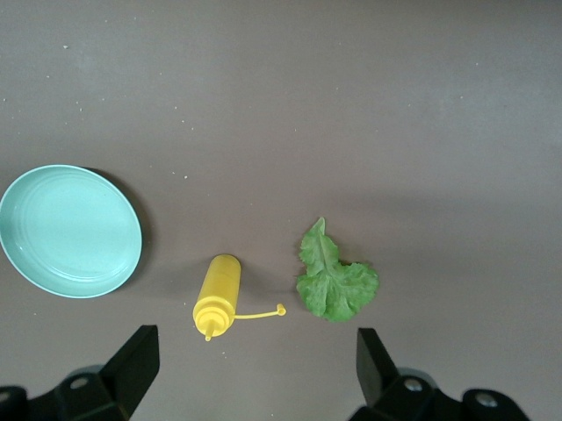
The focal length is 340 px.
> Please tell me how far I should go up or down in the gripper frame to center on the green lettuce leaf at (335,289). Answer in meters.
Down by 0.10 m
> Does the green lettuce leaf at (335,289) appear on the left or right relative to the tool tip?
Right
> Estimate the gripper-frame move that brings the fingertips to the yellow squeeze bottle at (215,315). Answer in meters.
Left by 0.06 m, then down by 0.08 m, then forward by 0.20 m
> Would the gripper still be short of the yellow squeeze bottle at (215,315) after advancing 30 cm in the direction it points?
No
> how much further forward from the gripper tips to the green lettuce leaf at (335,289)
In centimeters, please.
35 cm
